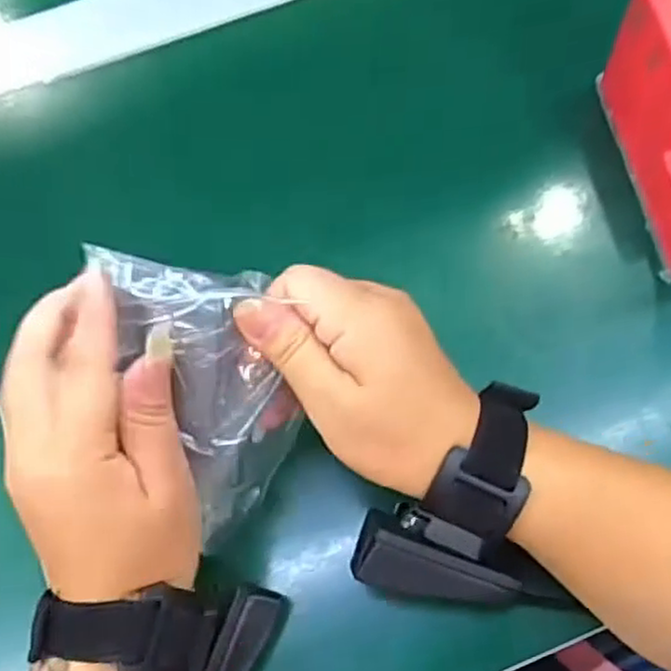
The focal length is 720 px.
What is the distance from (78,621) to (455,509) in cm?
14.3

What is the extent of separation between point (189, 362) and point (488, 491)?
4.79 inches

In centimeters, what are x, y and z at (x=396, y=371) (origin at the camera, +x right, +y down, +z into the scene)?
(2.3, 1.5, 25.6)

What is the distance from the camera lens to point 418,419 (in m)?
0.26

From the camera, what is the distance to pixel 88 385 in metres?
0.26

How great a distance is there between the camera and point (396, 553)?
0.937ft

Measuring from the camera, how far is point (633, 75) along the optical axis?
0.38 m

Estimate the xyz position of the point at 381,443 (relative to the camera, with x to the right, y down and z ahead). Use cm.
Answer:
(1.8, 4.1, 26.2)

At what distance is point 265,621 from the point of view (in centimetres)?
30.7

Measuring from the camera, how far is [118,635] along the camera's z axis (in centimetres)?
25.3

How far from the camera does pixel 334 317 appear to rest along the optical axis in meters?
0.26

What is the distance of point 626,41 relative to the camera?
0.38m

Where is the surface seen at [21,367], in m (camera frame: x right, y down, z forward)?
(-0.109, 0.014, 0.270)

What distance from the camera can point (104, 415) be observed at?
0.846 ft

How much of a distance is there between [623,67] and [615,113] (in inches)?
0.92

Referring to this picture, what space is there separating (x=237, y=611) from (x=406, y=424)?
4.62 inches

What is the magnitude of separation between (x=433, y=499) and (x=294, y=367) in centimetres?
7.2
